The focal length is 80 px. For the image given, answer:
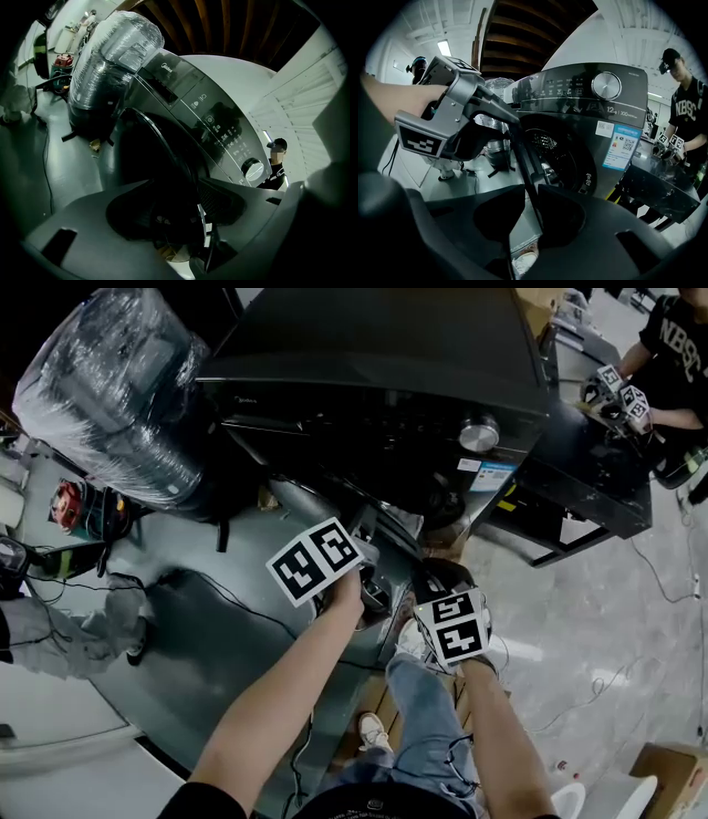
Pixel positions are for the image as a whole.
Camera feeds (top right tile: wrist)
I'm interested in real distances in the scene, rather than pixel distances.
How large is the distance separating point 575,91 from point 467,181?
1.305 metres

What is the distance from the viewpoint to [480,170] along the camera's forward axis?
1.005 m

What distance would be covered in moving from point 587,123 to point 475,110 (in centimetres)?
22.8

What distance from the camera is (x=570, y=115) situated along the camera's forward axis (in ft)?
0.649

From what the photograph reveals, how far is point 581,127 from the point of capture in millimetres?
190

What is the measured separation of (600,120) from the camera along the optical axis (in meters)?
0.153

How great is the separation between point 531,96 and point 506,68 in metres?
1.616

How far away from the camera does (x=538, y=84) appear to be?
9.19 inches

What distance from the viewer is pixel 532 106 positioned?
11.08 inches

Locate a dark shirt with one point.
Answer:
(687, 109)

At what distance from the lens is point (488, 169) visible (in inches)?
40.26

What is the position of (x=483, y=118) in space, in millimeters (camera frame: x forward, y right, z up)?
(839, -561, 273)

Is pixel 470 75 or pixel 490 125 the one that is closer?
pixel 470 75

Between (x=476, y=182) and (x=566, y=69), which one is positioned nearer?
(x=566, y=69)

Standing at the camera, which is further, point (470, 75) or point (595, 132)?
point (595, 132)

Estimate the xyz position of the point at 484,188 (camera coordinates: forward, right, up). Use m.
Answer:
(0.787, -0.545, -0.513)

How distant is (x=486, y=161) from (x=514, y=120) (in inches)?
50.58

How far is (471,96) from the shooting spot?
0.254ft
